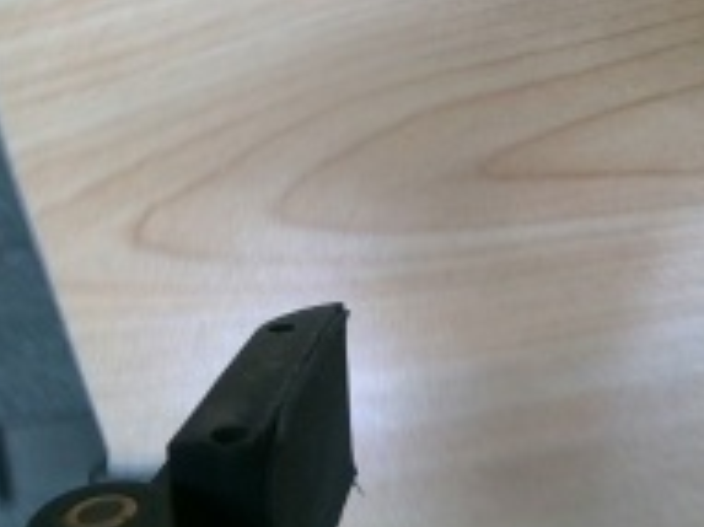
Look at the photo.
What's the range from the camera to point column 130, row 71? roughly 0.16 m
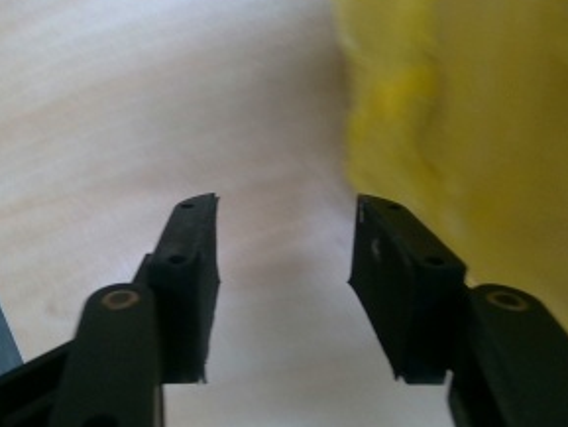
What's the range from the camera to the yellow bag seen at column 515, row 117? roughly 0.15 m
